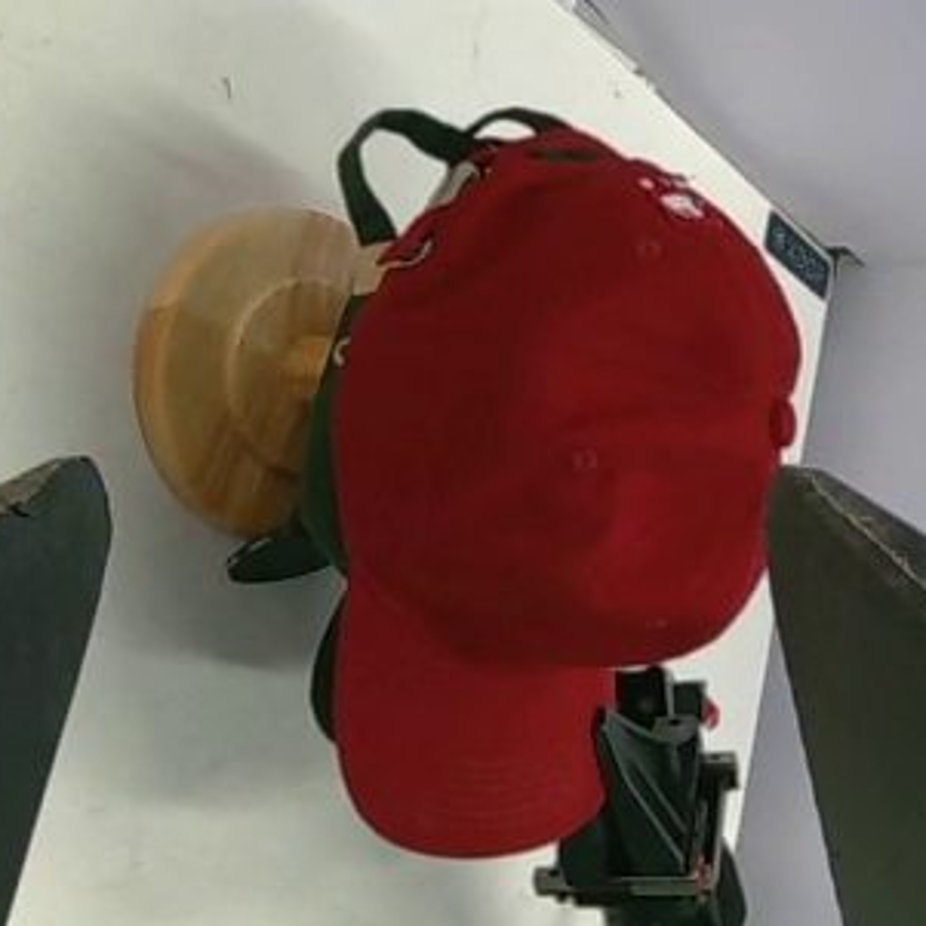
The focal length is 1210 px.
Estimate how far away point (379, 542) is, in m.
0.411
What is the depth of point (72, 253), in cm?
49.9
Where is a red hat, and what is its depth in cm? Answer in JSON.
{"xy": [570, 358], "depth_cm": 38.1}
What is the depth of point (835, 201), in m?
0.957
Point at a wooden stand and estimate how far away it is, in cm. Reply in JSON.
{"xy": [241, 315], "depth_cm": 53.2}
